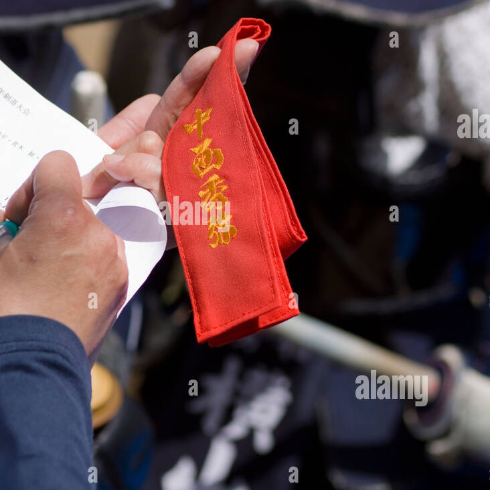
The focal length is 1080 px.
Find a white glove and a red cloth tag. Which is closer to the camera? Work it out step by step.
White glove: at (466, 414), depth ≈ 109.9 cm
Red cloth tag: at (229, 207), depth ≈ 58.0 cm
Compare the depths: 58.0 < 109.9
Closer to the camera: red cloth tag
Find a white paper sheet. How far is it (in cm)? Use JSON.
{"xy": [6, 128], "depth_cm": 61.7}
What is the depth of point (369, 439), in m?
1.220
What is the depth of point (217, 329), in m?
0.583
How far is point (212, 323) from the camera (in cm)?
58.7
